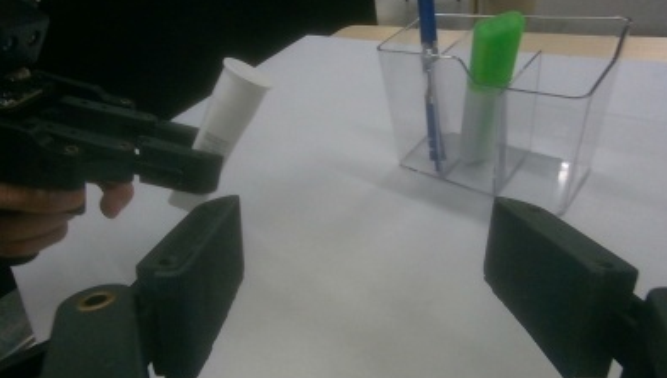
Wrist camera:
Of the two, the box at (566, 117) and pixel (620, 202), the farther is pixel (620, 202).
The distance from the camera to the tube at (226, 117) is 19.2cm.
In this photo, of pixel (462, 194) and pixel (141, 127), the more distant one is pixel (462, 194).
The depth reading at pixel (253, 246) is 28.2cm.
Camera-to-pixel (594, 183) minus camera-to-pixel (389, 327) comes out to 4.0cm.
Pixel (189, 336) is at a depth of 6.6cm.
